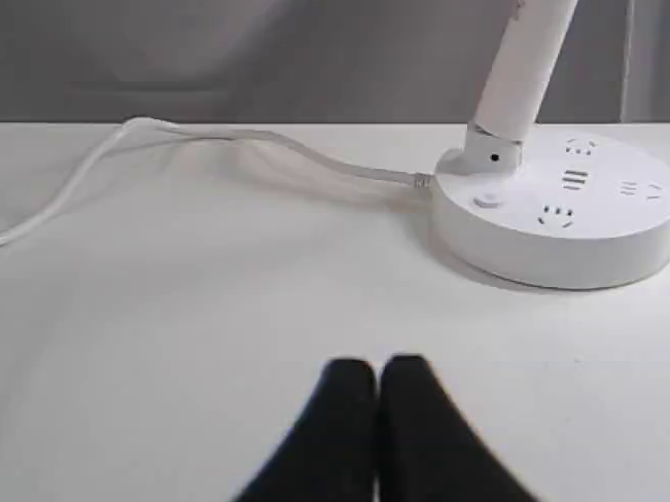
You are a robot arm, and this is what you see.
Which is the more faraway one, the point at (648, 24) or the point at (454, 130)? Looks like the point at (648, 24).
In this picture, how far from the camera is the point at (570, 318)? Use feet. About 1.6 ft.
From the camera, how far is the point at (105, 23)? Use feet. The camera is 4.6 ft from the point at (105, 23).
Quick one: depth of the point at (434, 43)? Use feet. Maybe 4.4 ft.
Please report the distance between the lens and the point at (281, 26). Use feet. Around 4.5 ft.
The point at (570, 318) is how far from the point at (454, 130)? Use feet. I get 0.8 ft.
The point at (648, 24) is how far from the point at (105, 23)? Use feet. They're about 2.6 ft apart.
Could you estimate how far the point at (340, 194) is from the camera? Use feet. 2.0 ft, roughly.
